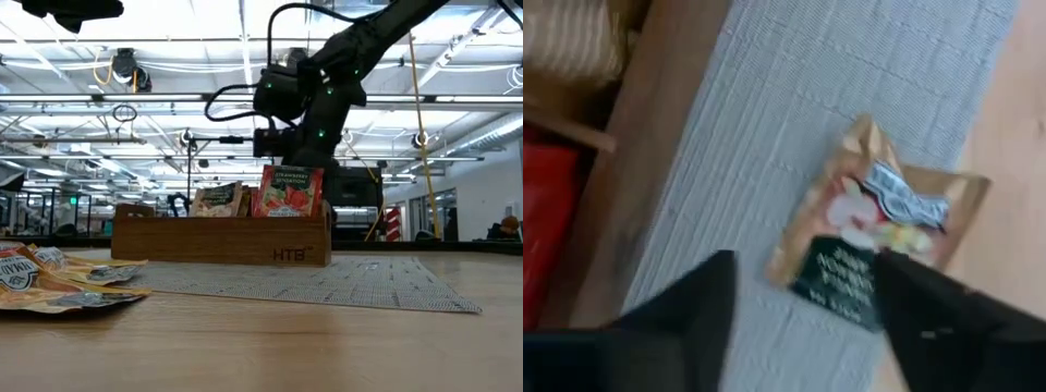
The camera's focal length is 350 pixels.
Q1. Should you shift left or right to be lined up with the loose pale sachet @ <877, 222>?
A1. Right.

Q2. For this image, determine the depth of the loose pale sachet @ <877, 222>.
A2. 0.15 m.

